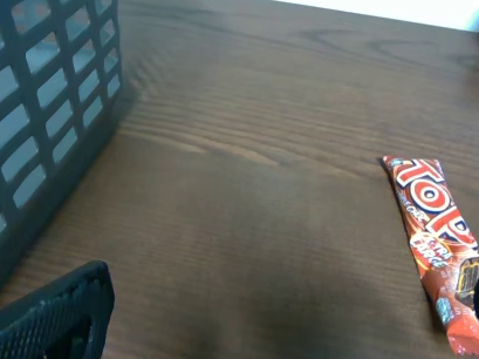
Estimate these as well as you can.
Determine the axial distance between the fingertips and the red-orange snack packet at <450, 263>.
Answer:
Approx. 117 millimeters
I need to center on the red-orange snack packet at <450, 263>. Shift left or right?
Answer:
Right
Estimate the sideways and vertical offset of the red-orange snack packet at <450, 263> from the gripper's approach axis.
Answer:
Right: 104 millimeters, down: 102 millimeters
